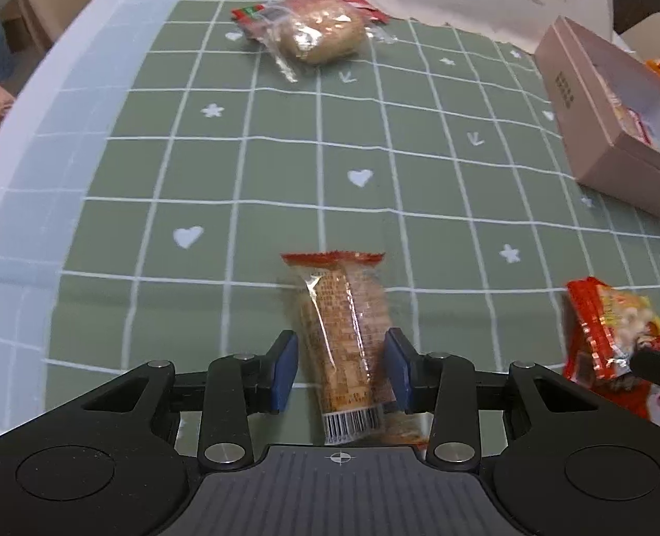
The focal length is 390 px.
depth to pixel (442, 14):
35.0 cm
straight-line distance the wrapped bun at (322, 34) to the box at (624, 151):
25.2 cm
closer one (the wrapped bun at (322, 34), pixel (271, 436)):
pixel (271, 436)
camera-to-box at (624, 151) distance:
23.0 cm
